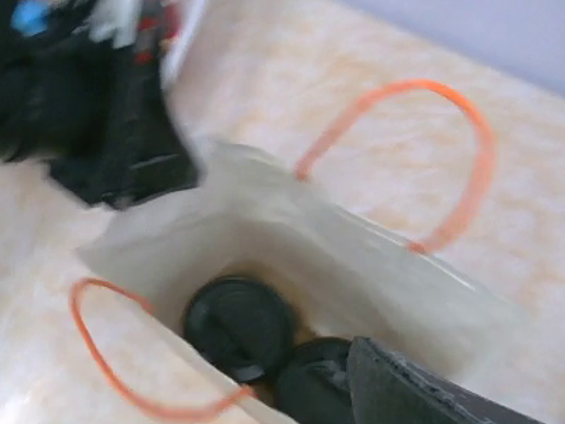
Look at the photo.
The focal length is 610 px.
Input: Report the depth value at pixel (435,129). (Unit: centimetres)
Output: 73.1
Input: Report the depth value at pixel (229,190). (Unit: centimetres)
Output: 45.9
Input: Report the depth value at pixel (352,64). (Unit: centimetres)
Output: 77.8
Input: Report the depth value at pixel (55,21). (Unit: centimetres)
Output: 25.9
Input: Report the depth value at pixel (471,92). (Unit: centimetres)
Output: 75.9
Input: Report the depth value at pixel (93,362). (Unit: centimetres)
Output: 58.2
